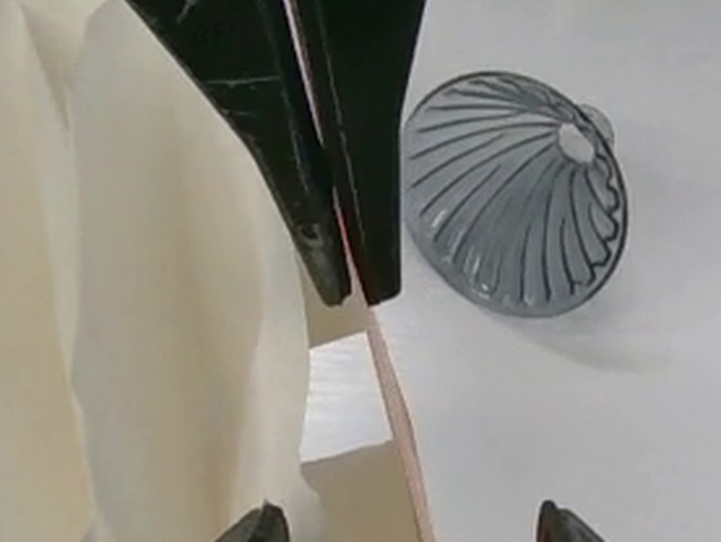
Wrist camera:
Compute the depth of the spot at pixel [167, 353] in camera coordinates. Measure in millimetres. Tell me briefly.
I'd estimate 171 mm.

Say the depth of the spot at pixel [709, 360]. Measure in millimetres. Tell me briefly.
About 458 mm from the camera.

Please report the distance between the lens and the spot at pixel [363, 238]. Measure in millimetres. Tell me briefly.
The camera is 151 mm from the spot at pixel [363, 238].

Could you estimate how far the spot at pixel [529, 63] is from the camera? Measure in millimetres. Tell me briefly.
533 mm.

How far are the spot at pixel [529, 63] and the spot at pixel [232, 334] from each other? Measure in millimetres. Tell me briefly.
The distance is about 392 mm.

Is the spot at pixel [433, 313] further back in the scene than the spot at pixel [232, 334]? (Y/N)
Y

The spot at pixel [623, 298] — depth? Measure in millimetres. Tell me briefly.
I'd estimate 472 mm.

